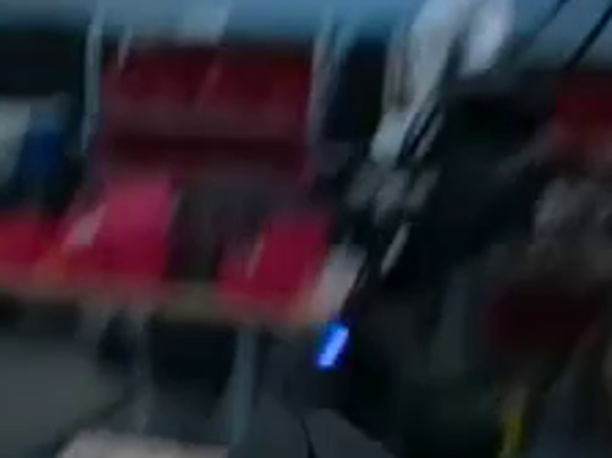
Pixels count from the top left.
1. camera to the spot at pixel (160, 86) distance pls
3.344 m
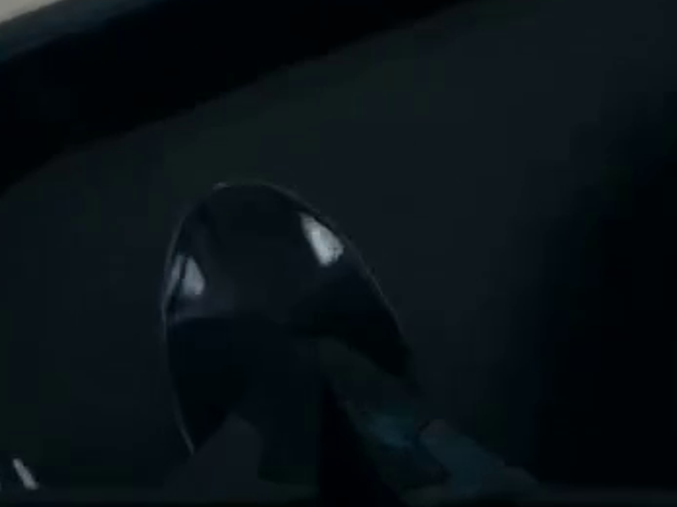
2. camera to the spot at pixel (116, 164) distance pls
0.140 m
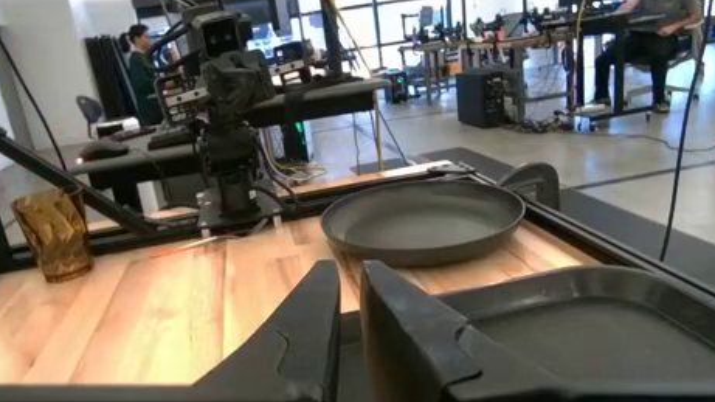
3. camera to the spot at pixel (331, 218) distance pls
0.672 m
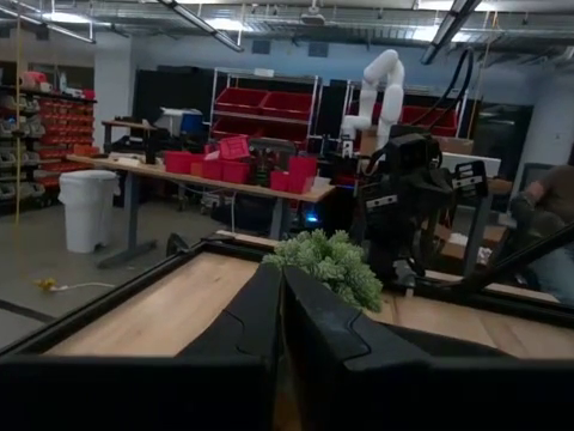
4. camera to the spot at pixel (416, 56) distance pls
4.735 m
